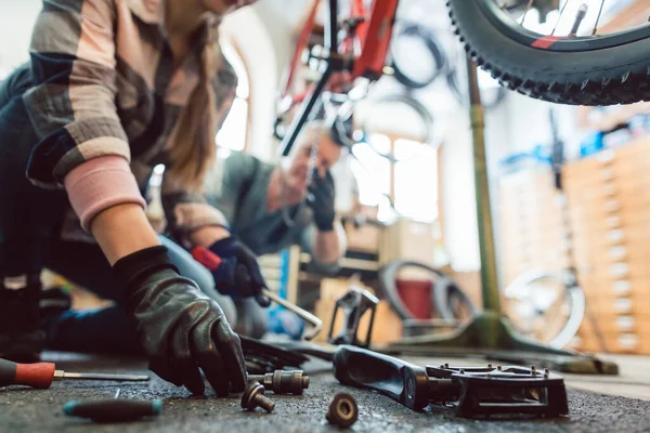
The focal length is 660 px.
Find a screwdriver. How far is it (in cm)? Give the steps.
Pixel: (114, 409)
Edges: (63, 410), (161, 408)
Span in pixels = √((161 - 63)² + (410 - 408)²) = 98 px
Real span ≈ 9.4 cm
Depth = focal length × real span / span in pixels = 660 × 9.4 / 98 = 63.3 cm
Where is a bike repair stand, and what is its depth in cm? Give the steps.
Pixel: (492, 318)
Edges: (468, 56), (509, 362)
Span in pixels = √((509 - 468)² + (362 - 56)²) = 309 px
Real span ≈ 79.4 cm
Depth = focal length × real span / span in pixels = 660 × 79.4 / 309 = 169.6 cm
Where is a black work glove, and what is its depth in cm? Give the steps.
Pixel: (180, 325)
Edges: (127, 256), (234, 391)
Span in pixels = √((234 - 127)² + (391 - 256)²) = 172 px
Real span ≈ 20.1 cm
Depth = focal length × real span / span in pixels = 660 × 20.1 / 172 = 77.1 cm
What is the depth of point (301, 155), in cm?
203.7
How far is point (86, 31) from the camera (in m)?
0.96
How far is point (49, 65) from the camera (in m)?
0.93
